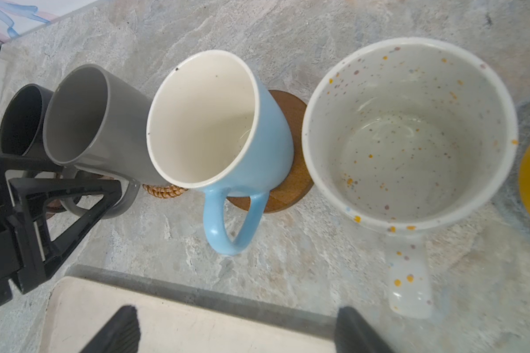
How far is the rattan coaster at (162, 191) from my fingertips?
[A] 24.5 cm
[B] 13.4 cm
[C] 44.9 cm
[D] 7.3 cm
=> [A]
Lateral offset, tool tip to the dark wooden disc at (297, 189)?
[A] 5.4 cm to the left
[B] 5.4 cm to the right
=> [B]
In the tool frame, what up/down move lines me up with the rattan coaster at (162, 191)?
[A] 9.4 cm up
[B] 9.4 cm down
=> [B]
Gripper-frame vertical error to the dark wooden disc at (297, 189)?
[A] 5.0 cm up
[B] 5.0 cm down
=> [B]
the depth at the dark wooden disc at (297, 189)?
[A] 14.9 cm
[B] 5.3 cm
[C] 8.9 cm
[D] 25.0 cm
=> [D]
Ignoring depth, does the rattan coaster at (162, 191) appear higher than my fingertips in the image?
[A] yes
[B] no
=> [A]
